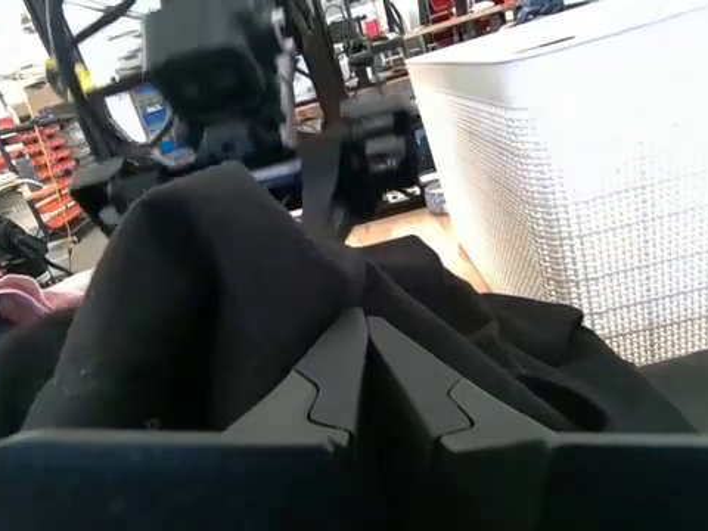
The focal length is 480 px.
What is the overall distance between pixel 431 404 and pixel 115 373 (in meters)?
0.077

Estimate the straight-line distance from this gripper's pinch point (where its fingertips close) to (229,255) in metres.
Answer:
0.040

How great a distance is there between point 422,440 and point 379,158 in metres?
0.201

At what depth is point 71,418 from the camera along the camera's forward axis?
0.102 meters

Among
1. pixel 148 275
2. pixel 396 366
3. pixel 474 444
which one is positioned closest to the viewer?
pixel 474 444

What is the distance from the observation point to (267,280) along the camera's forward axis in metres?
0.117

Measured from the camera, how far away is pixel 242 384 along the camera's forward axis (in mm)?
116

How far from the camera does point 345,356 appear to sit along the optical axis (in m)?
0.084

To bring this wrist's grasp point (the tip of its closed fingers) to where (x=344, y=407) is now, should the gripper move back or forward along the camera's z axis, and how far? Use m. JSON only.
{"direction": "back", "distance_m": 0.044}

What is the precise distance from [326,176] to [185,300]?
4.95 inches

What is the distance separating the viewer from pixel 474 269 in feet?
1.710

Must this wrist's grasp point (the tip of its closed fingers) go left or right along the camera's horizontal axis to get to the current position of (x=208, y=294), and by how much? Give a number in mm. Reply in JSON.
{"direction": "left", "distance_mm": 39}

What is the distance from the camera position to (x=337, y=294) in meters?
0.120

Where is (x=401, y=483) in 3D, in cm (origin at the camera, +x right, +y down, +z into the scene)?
(0.8, 3.5, 7.8)

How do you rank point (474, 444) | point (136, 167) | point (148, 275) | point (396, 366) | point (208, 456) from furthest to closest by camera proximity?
point (136, 167) > point (148, 275) > point (396, 366) > point (474, 444) > point (208, 456)

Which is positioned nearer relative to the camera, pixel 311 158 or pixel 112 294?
pixel 112 294

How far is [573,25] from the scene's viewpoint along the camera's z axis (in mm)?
526

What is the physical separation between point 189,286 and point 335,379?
2.34 inches

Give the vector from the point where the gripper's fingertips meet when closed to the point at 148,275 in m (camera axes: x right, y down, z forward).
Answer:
(-0.051, -0.017, 0.003)

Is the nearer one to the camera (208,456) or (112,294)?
(208,456)

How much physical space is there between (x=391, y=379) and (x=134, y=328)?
0.216 ft

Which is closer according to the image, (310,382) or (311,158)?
(310,382)

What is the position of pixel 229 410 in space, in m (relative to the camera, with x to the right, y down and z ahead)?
(-0.032, 0.037, 0.119)

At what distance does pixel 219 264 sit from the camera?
118mm

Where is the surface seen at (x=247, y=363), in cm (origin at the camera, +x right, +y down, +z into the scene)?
(-2.6, 2.4, 11.6)

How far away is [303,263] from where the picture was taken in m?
0.119

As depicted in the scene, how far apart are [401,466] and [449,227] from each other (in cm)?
59.0
